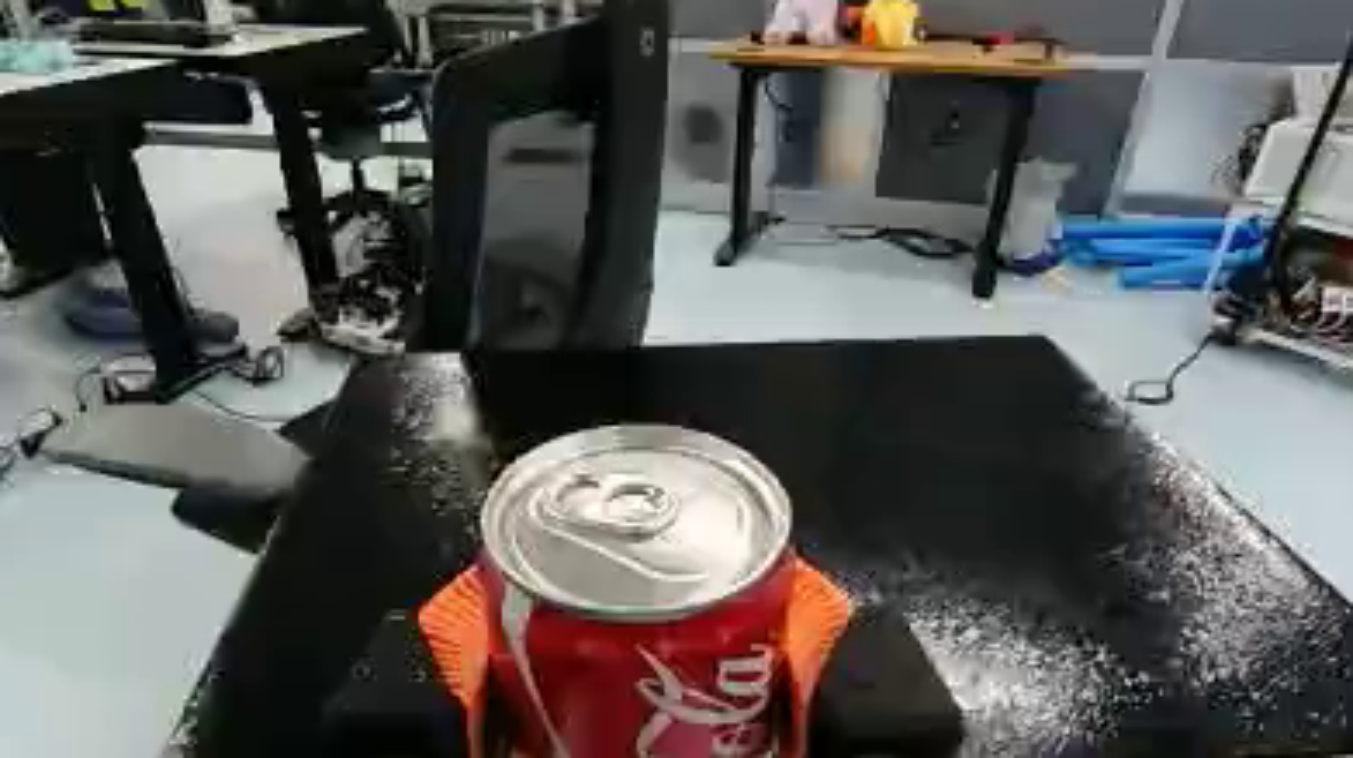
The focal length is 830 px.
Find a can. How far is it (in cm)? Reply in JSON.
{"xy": [641, 534], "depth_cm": 14.5}
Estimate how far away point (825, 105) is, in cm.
302.6
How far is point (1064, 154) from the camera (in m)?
2.858
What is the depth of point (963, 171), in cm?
291.7
